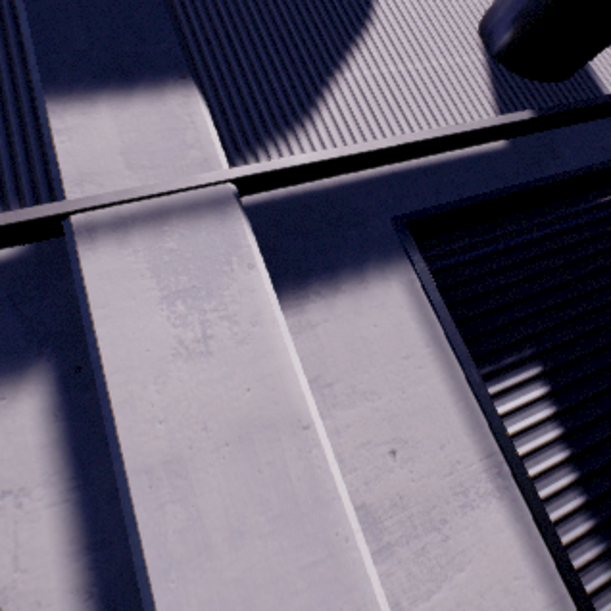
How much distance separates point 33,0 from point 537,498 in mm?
4594

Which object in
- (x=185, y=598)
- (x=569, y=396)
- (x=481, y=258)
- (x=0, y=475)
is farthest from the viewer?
(x=481, y=258)

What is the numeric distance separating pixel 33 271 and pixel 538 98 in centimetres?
408

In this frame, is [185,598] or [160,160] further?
[160,160]

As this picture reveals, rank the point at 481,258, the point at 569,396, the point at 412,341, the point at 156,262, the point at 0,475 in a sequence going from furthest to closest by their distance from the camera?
the point at 481,258 > the point at 569,396 > the point at 412,341 > the point at 156,262 > the point at 0,475

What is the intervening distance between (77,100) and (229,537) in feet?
8.98

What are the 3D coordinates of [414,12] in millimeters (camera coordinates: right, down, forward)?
(973, -2678, 5188)

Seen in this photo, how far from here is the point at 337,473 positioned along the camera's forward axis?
3409 mm

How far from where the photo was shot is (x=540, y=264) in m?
4.65

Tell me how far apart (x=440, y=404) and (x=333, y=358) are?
0.71 m

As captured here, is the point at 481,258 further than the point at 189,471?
Yes

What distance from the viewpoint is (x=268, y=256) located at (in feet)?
13.2

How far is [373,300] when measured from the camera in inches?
158

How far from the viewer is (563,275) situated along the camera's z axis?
183 inches

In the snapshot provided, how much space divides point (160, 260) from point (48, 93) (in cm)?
139

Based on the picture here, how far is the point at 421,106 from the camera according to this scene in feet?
15.6

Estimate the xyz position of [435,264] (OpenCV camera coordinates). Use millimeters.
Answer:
(972, -313, 4536)

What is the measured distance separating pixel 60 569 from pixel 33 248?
5.49 feet

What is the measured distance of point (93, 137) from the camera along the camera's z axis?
12.9 ft

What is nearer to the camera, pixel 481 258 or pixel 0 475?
pixel 0 475

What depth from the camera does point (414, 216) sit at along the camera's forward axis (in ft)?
14.0

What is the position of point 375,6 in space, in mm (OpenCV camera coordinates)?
(608, -2683, 5134)

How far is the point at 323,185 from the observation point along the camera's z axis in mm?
4304
